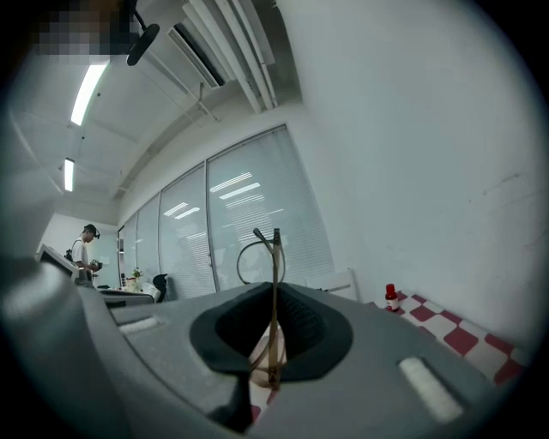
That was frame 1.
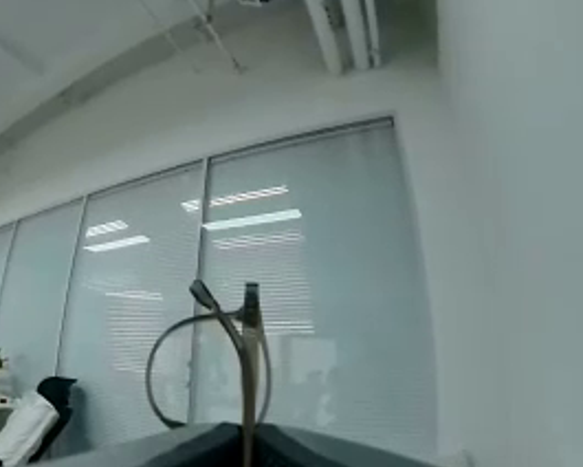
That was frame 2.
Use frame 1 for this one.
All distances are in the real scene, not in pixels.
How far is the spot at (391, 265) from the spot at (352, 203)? Best guess: 51.2cm.
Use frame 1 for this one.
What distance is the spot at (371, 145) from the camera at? The spot at (371, 145) sits about 46.6cm away.
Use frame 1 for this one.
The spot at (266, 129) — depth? Looks like 127.5cm.
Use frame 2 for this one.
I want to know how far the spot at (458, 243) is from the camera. Estimated at 133.3cm.
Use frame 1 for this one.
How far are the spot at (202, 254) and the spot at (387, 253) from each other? approx 155.3cm
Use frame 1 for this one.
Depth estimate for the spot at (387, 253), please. I'd estimate 55.4cm.
